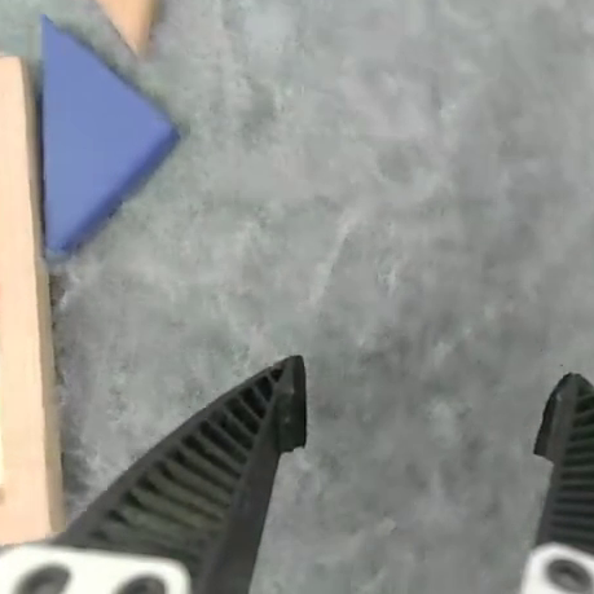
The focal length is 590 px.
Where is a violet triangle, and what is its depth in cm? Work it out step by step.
Position in the image: (96, 133)
Opposite edges: (40, 138), (177, 131)
Size in pixels = sqrt((177 - 40)**2 + (138 - 131)**2) = 137 px
True size ~ 3.5 cm
Distance from the camera = focal length * true size / size in pixels = 590 * 3.5 / 137 = 15.1 cm
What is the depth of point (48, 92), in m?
0.157
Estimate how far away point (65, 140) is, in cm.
15.5
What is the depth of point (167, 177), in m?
0.164
